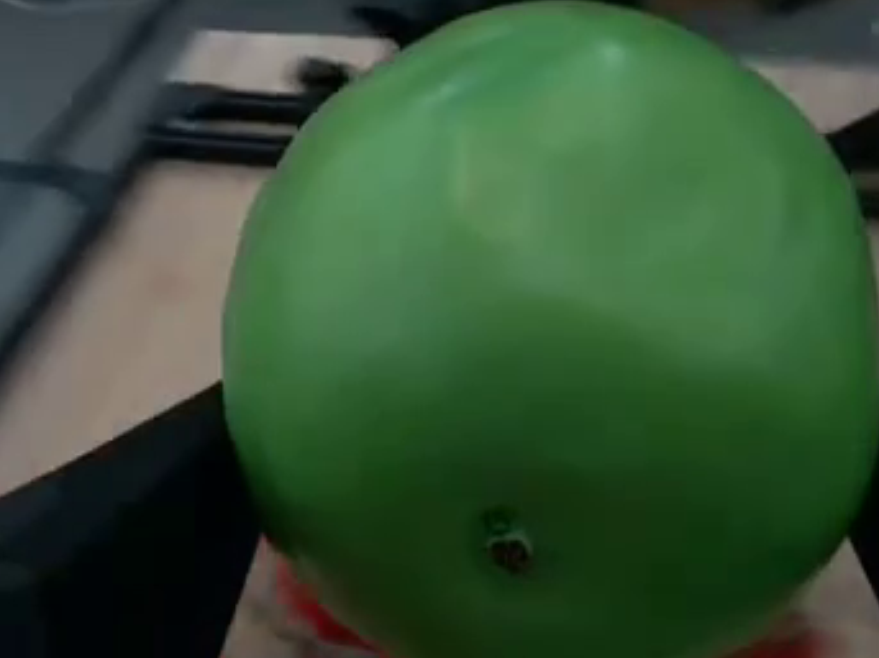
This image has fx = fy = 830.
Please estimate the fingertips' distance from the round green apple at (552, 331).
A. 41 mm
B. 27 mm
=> A
